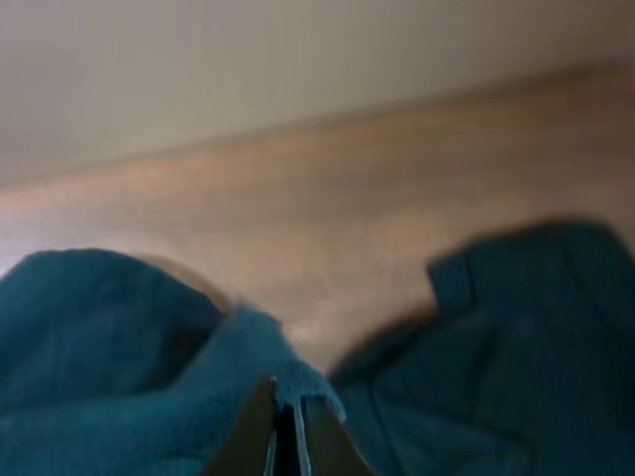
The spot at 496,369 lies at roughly 43.5 centimeters from the camera.
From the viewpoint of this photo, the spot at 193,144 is 51.4 centimeters away.
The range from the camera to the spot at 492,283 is 46.2 centimeters.
